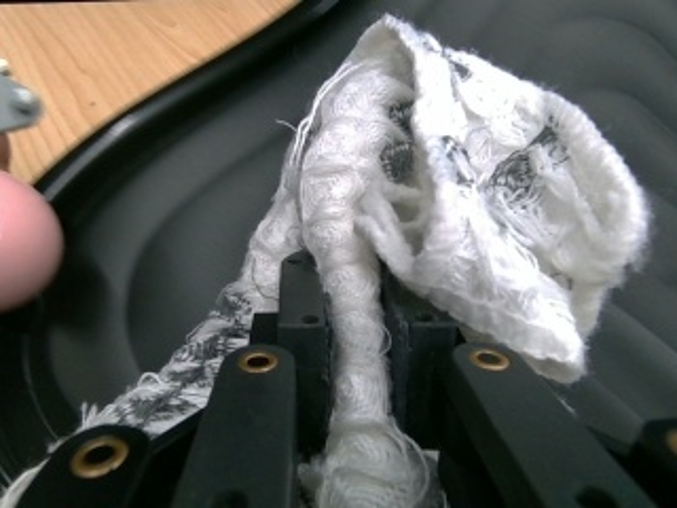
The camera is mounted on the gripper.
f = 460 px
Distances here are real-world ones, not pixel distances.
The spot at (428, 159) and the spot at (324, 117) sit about 2.7 centimetres from each other.
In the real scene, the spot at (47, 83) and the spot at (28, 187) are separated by 26.2 centimetres, point to point.
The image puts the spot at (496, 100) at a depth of 9.9 centimetres.
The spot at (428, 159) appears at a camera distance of 9.1 centimetres.
